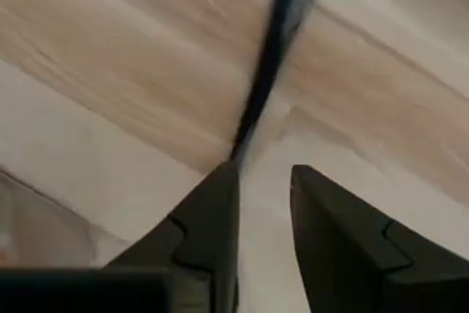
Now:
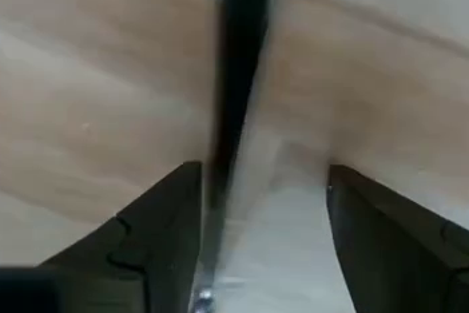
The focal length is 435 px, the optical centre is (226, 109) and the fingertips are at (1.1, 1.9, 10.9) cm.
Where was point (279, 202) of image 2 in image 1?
[281, 150]
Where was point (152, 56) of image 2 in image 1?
[219, 32]
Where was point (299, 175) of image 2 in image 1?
[299, 133]
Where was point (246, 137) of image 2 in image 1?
[268, 100]
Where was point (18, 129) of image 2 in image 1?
[115, 66]
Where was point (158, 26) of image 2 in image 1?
[227, 13]
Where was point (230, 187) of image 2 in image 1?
[250, 140]
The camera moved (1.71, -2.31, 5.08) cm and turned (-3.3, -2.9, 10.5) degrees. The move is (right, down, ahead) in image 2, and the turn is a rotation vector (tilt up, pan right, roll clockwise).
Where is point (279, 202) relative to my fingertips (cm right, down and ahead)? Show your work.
In image 1: (281, 150)
Lens distortion: small
With the camera's turn undone = (281, 150) rotated by (3.3, 2.9, -10.5) degrees = (308, 112)
Parallax in y = 112 - 202 = -90 px
Pixels from centre = 112 - 109 = 3 px
Depth = (focal length * move down - pixels from centre * move ahead) / parallax = (435 * (-2.31) - 3 * 5.08) / (-90) = (-1004.85 - 15.24) / (-90) = -1020.09 / (-90) = 11.3 cm
Right of the camera = (x - centre x) * depth / focal length = (279 - 226) * 11.3 / 435 = 1.4 cm
Down from the camera = (y - centre y) * depth / focal length = (202 - 109) * 11.3 / 435 = 2.4 cm
Offset = (right, down, depth) - fingertips = (1.4, 2.4, 11.3) - (1.1, 1.9, 10.9) = (0.3, 0.5, 0.4) cm
Would the fingertips close on that exact spot? yes
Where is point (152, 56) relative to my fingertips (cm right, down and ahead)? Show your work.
In image 1: (219, 32)
Lens distortion: small
With the camera's turn undone = (219, 32) rotated by (3.3, 2.9, -10.5) degrees = (225, 7)
Parallax in x = 225 - 152 = 73 px
Pixels from centre = 225 - 226 = -1 px
Depth = (focal length * move right - pixels from centre * move ahead) / parallax = (435 * 1.71 - (-1) * 5.08) / 73 = (743.85 - (-5.08)) / 73 = 748.93 / 73 = 10.3 cm
Right of the camera = (x - centre x) * depth / focal length = (152 - 226) * 10.3 / 435 = -1.8 cm
Down from the camera = (y - centre y) * depth / focal length = (56 - 109) * 10.3 / 435 = -1.3 cm
Offset = (right, down, depth) - fingertips = (-1.8, -1.3, 10.3) - (1.1, 1.9, 10.9) = (-2.9, -3.2, -0.6) cm
Would the fingertips close on that exact spot? no
